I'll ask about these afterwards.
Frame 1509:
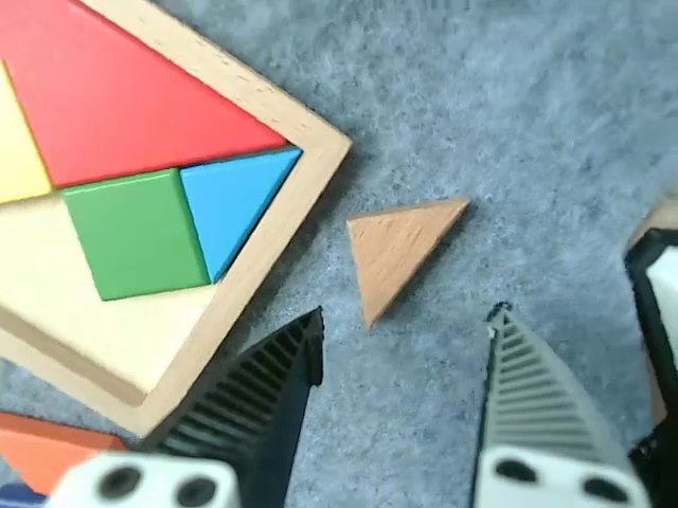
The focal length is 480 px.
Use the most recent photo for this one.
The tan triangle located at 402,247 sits 13.6 cm from the camera.
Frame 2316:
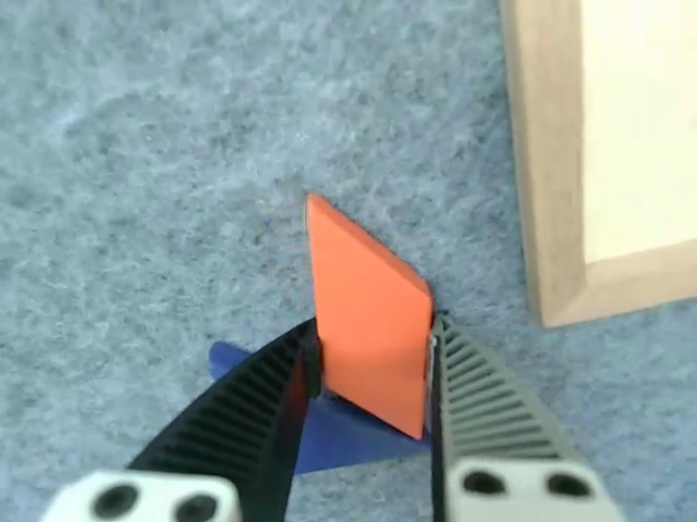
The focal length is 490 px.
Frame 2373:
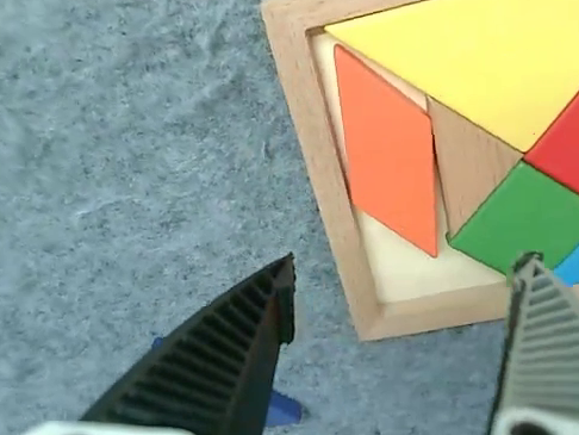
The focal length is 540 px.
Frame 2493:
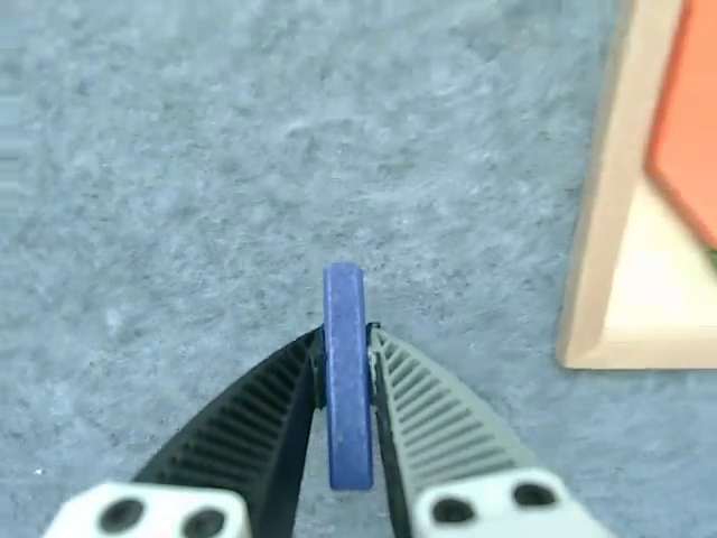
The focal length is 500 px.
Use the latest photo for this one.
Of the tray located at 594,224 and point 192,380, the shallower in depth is the tray located at 594,224.
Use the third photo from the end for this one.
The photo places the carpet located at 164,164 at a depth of 9.4 cm.
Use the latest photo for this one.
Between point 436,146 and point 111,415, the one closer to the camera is point 436,146.
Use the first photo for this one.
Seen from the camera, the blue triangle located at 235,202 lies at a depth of 13.2 cm.
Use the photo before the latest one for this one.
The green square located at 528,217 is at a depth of 16.0 cm.
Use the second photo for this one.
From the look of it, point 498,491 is 7.3 cm from the camera.
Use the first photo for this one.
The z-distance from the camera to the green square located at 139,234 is 13.6 cm.
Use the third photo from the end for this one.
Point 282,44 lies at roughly 8.3 cm from the camera.
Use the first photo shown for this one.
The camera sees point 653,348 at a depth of 14.8 cm.
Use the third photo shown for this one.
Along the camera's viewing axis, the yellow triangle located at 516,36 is 13.5 cm out.
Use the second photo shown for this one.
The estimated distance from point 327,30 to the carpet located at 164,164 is 3.9 cm.
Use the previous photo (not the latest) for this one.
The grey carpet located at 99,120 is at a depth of 16.6 cm.
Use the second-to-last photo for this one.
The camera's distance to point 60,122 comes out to 16.7 cm.
